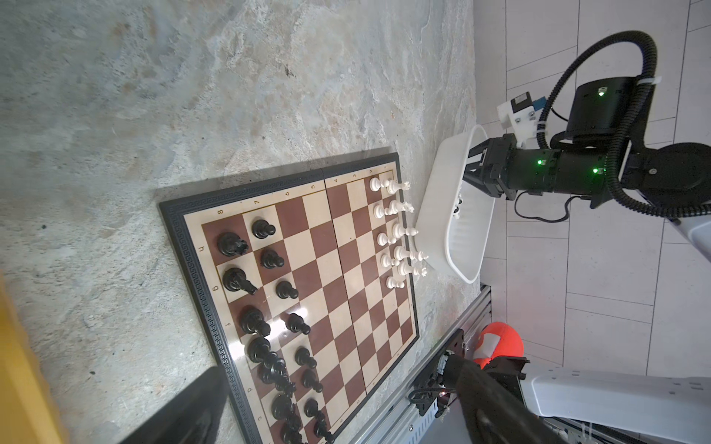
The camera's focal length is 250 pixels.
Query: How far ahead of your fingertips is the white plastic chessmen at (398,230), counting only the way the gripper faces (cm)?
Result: About 25.4 cm along the axis.
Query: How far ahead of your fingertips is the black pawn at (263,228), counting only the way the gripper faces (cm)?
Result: About 12.9 cm along the axis.
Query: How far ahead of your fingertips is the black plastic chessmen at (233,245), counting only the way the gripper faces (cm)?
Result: About 11.3 cm along the axis.
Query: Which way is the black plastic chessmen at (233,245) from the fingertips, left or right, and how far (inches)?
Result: 3.3 in to the left, roughly.
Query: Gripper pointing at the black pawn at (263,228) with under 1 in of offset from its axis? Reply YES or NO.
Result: NO
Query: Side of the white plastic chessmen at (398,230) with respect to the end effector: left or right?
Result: It's right for the white plastic chessmen at (398,230).
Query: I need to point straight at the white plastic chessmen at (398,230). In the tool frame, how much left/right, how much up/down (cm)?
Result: Go 8.2 cm to the right and 6.2 cm down.
